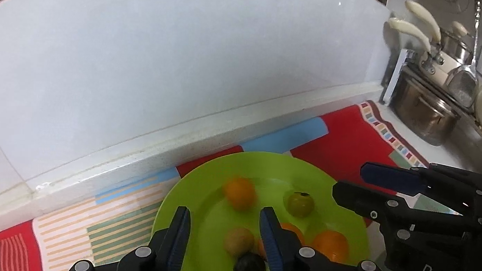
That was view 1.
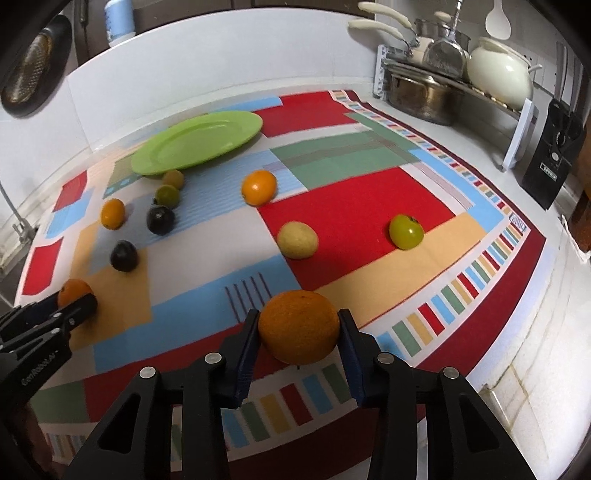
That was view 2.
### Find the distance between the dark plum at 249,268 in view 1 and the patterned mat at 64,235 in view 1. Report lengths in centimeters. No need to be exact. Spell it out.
twenty-one centimetres

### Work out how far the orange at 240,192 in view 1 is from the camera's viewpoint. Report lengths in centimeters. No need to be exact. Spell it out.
twenty-one centimetres

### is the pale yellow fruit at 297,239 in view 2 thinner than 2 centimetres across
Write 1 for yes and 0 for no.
0

